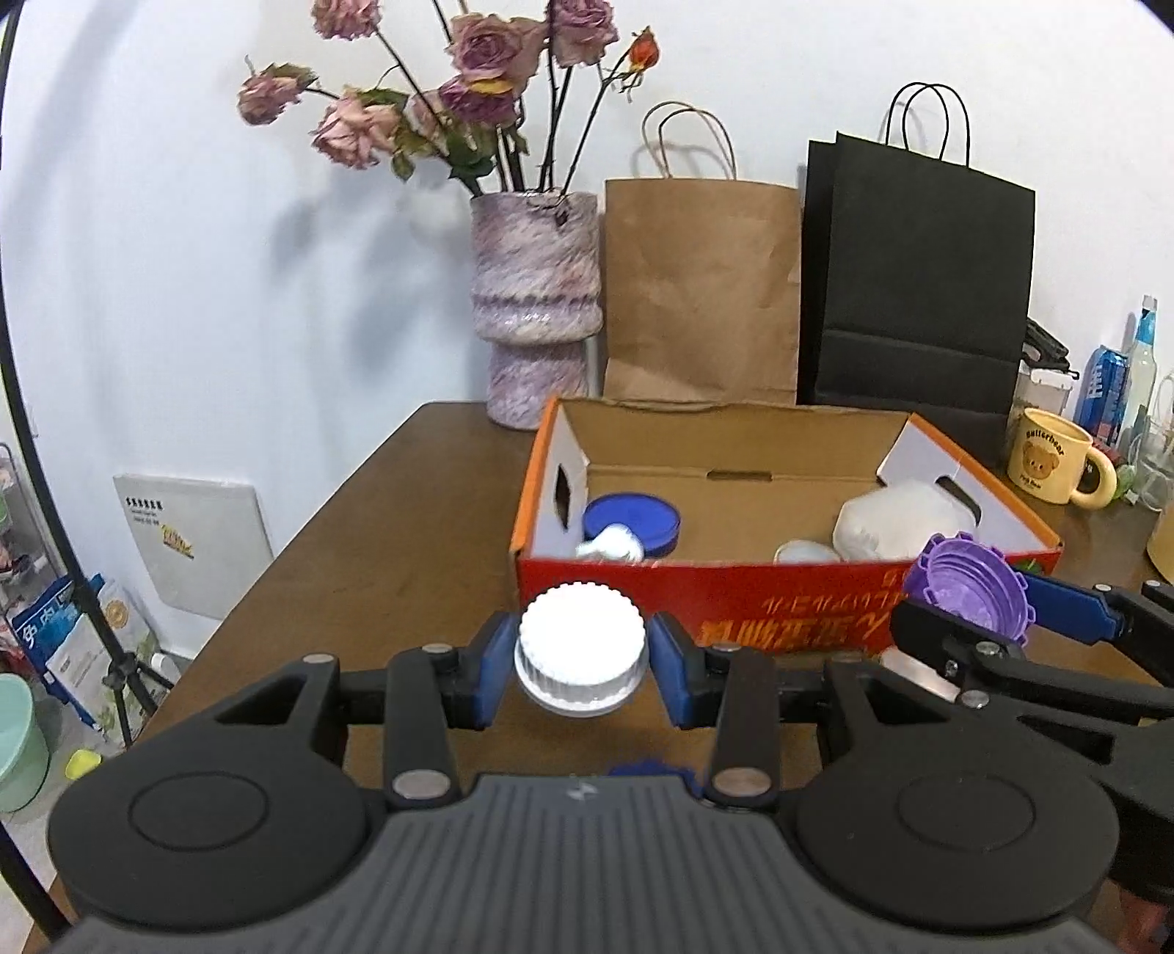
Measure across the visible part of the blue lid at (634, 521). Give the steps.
Real size ≈ 6.7 cm
Edge pixels: (586, 508), (678, 533)
Apparent size = √((678 − 586)² + (533 − 508)²) = 95 px
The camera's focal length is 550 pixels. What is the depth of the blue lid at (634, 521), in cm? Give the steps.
Depth = focal length × real size / apparent size = 550 × 6.7 / 95 = 38.8 cm
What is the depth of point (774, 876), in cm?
4.3
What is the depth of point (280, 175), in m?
0.544
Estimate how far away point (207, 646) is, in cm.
26.6
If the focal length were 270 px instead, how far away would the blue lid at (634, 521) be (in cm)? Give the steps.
Depth = focal length × real size / apparent size = 270 × 6.7 / 95 = 19.0 cm
